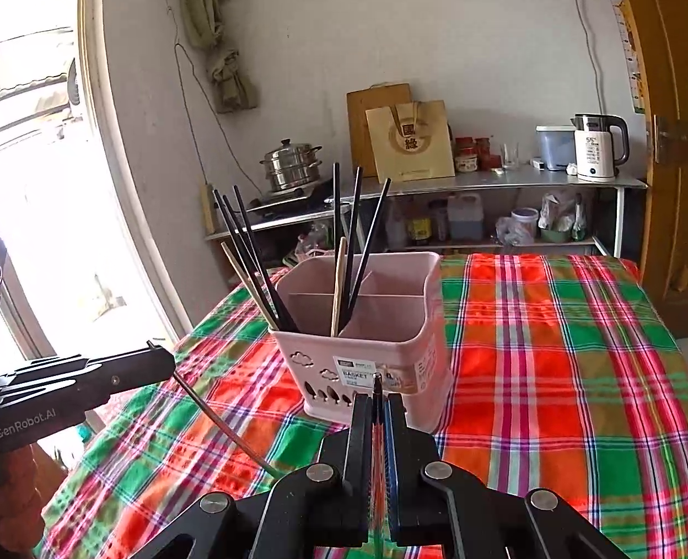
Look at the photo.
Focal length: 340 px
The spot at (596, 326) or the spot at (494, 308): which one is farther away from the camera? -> the spot at (494, 308)
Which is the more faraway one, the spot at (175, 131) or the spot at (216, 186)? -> the spot at (216, 186)
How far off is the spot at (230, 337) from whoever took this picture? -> 53.4 cm
